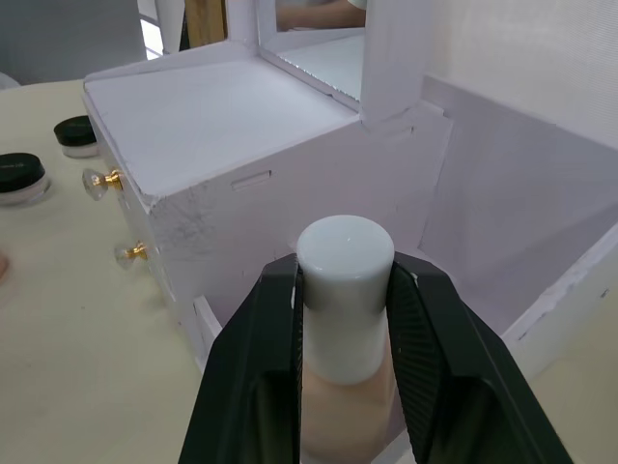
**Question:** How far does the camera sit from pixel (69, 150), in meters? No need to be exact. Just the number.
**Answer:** 0.40

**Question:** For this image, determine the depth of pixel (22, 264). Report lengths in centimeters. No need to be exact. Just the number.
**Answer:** 29

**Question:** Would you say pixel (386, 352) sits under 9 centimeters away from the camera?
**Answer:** No

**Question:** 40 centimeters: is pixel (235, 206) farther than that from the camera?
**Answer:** No

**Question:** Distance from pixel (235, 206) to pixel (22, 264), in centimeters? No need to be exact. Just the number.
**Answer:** 22

